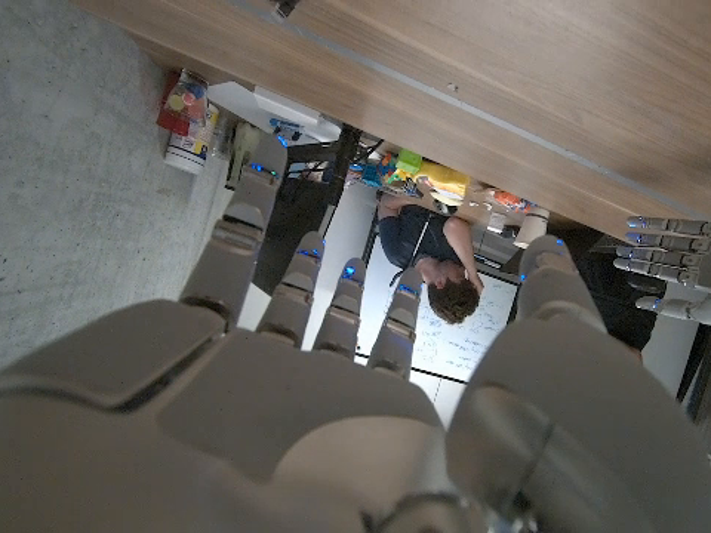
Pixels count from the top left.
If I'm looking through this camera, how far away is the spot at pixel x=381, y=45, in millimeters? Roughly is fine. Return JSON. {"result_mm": 414}
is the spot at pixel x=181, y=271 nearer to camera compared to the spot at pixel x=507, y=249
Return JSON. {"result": true}
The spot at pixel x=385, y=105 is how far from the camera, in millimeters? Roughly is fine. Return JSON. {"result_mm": 565}
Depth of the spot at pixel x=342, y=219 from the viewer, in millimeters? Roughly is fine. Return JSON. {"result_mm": 2415}
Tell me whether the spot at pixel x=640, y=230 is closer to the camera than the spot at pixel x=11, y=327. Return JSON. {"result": true}
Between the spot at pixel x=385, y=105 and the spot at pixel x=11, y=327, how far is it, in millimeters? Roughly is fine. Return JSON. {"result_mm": 847}
